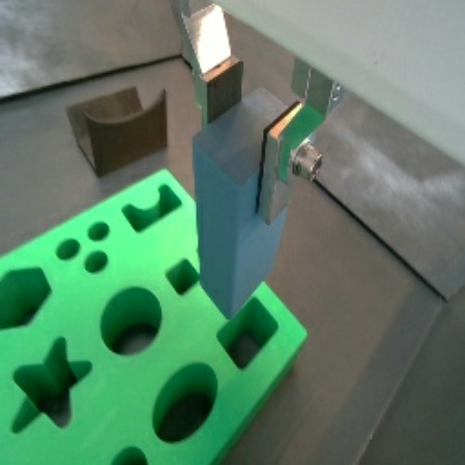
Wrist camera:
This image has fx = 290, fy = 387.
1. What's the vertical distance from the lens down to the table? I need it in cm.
27.8 centimeters.
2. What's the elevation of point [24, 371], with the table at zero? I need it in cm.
4.4 centimeters.
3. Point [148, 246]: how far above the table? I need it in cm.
5.0 centimeters.
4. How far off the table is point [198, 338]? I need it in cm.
4.9 centimeters.
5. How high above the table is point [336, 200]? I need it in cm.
0.0 centimeters.
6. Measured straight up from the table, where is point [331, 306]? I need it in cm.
0.0 centimeters.
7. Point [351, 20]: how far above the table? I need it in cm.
26.1 centimeters.
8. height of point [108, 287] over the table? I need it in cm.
5.0 centimeters.
